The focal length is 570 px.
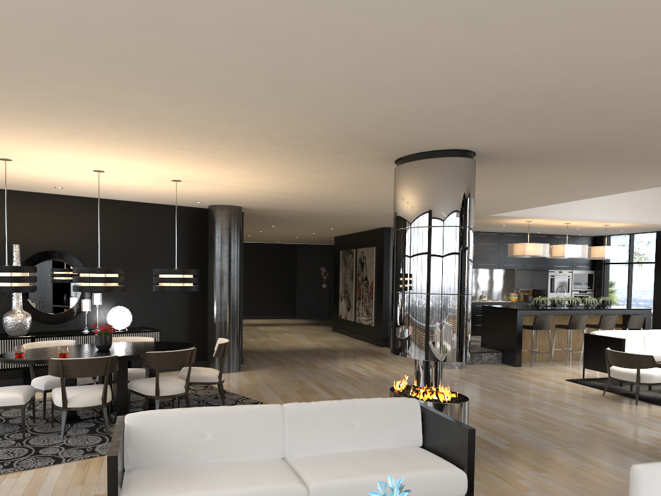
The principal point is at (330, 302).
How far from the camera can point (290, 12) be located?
2.39m

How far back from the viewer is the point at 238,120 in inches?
161

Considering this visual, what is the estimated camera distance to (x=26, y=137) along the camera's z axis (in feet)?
15.5

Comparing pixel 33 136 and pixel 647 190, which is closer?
pixel 33 136

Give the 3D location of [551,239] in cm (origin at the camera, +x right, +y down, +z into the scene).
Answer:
(552, -156, 1422)

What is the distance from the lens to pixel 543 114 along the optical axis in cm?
382

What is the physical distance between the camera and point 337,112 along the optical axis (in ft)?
12.6

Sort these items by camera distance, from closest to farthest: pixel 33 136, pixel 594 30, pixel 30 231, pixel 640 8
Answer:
pixel 640 8
pixel 594 30
pixel 33 136
pixel 30 231

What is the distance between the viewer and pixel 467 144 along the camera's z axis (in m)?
4.71

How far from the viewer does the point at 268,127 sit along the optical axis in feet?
14.0

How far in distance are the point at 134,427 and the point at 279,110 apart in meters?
2.23

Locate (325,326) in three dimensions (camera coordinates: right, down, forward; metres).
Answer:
(-0.17, 0.75, 18.01)

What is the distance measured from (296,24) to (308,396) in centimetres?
575

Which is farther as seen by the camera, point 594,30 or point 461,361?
point 461,361

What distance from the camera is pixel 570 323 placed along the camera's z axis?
35.1 feet

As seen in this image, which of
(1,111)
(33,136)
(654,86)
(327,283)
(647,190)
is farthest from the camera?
(327,283)

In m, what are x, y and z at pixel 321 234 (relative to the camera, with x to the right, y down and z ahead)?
(-0.26, -1.88, 15.76)

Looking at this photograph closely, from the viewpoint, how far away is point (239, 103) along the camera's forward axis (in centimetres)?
367

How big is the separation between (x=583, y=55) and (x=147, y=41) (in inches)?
83.0

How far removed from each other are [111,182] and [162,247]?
2269 millimetres

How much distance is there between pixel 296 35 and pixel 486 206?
6.73 metres

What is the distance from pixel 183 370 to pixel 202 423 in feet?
12.1

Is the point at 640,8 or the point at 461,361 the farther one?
the point at 461,361
